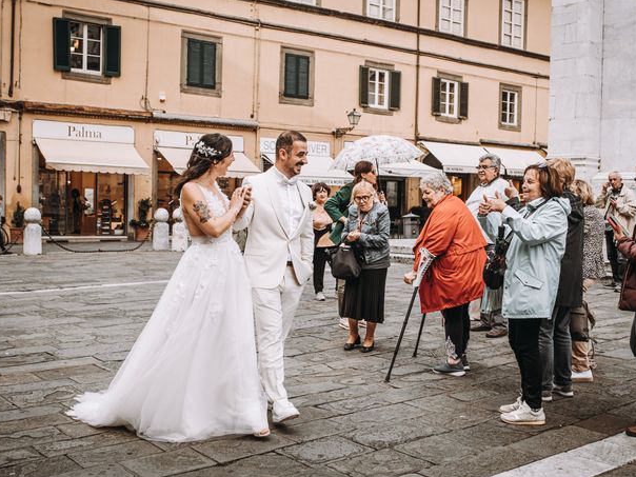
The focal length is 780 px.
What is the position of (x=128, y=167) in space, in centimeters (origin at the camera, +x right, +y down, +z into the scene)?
(-536, -200, 2211)

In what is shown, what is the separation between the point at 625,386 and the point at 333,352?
2.53m

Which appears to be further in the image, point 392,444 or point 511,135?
point 511,135

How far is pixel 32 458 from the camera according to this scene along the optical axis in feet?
13.8

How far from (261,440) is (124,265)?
11295 mm

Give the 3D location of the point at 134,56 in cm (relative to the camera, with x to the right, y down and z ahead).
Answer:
(-542, -537, 2295)

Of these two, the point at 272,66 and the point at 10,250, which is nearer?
the point at 10,250

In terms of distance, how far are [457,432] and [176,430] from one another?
5.68 feet

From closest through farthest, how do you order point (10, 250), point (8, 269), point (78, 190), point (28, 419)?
point (28, 419)
point (8, 269)
point (10, 250)
point (78, 190)

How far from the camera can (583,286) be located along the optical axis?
21.7ft

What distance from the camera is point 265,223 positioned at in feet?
16.4

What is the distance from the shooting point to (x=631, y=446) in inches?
184

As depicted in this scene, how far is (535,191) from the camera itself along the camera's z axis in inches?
203

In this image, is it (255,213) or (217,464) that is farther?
(255,213)

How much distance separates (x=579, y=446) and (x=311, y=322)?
176 inches

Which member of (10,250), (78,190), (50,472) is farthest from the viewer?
(78,190)

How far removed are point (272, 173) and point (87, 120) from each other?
18.6 metres

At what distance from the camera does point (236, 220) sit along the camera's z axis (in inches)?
194

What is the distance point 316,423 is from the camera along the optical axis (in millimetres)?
5000

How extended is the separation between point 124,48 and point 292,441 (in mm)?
20148

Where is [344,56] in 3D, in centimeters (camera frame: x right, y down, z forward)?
(94, -636, 2727)

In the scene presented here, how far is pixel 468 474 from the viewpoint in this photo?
413 centimetres

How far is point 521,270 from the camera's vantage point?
5092 millimetres
